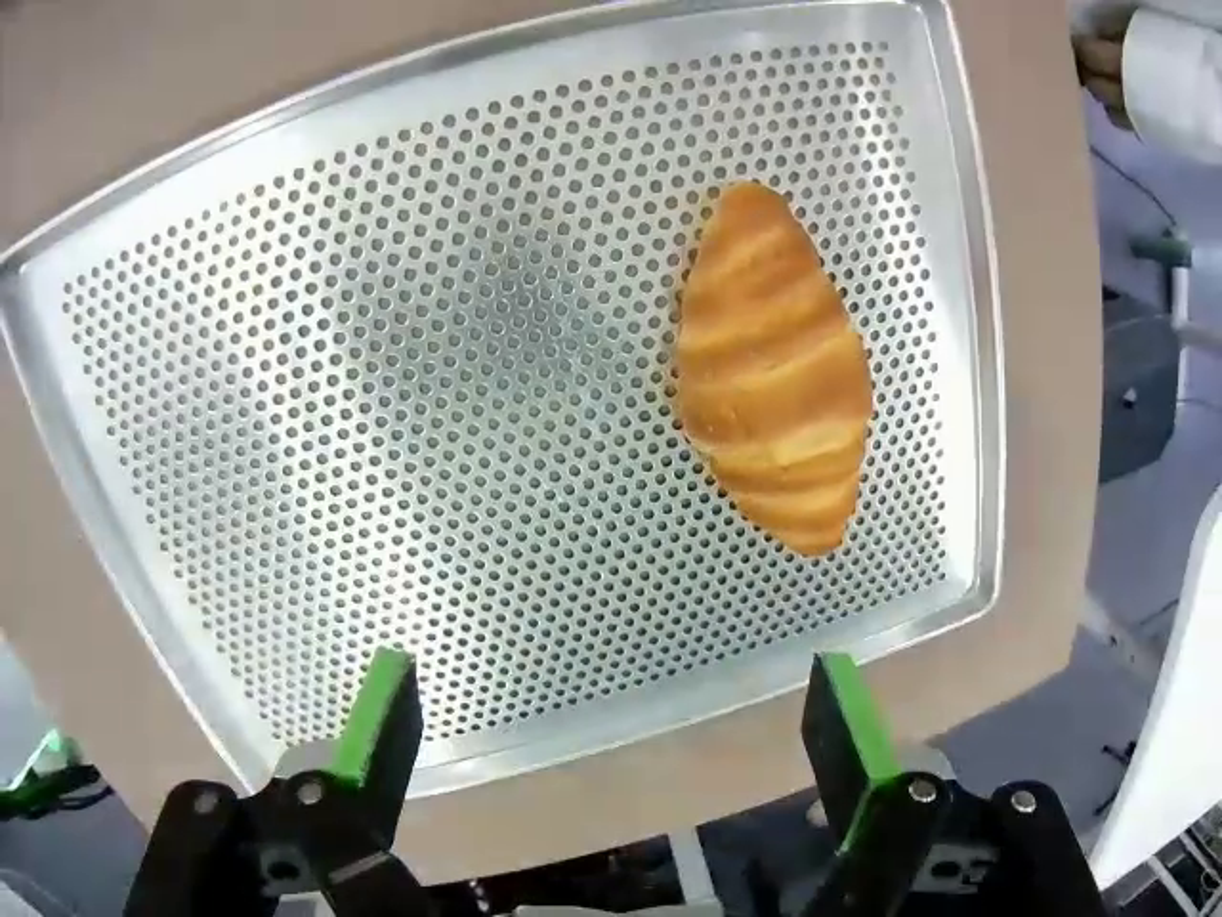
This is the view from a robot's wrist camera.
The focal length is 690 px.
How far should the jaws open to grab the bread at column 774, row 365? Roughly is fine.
Somewhere near 7 cm.
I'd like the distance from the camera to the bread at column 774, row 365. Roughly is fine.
Estimated at 22 cm.
